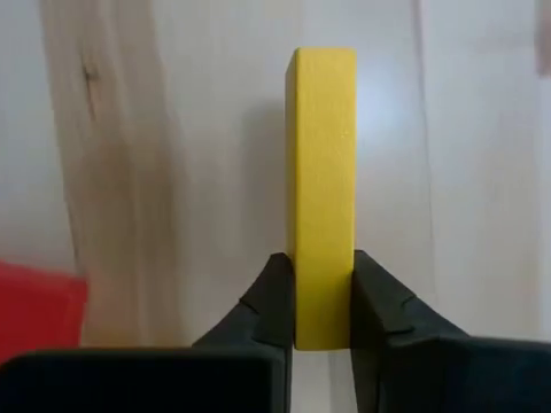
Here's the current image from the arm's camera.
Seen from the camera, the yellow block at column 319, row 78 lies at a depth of 9 centimetres.
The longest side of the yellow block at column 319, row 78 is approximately 7 centimetres.
